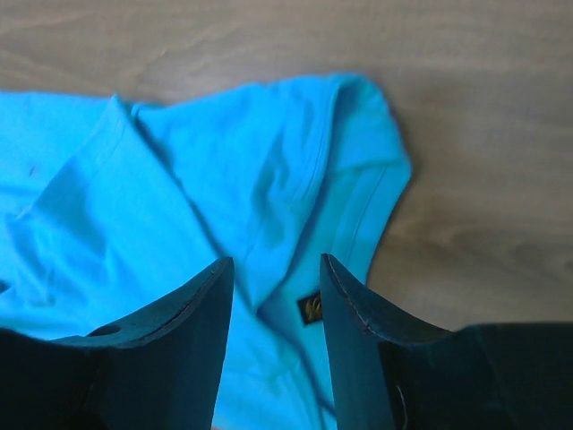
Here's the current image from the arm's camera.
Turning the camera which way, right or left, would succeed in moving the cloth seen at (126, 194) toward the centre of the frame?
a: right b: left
b
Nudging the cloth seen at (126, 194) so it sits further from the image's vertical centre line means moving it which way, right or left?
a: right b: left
b
